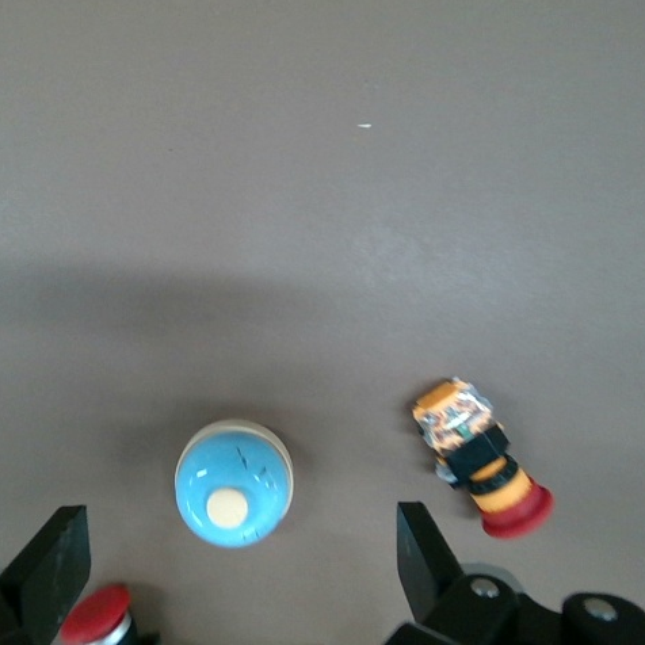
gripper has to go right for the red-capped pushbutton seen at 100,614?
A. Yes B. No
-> B
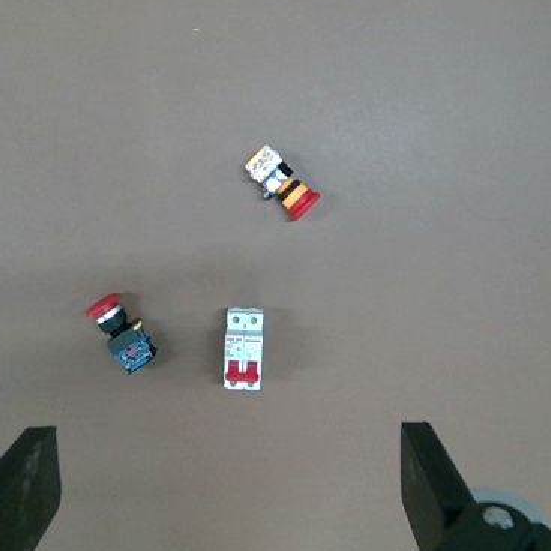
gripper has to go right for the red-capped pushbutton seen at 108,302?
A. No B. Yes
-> A
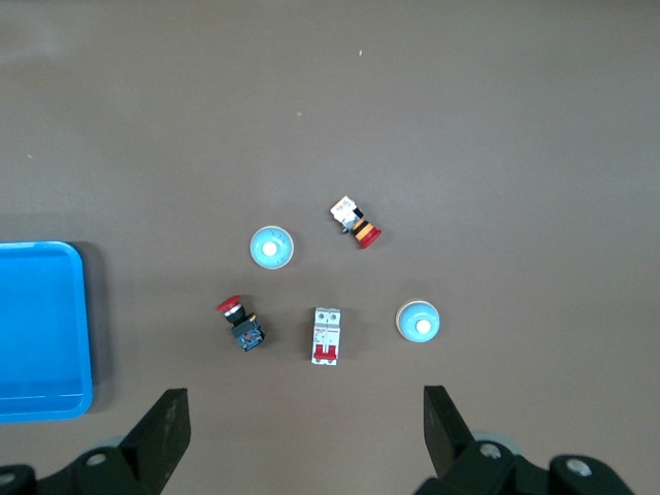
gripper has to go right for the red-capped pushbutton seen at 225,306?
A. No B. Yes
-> A
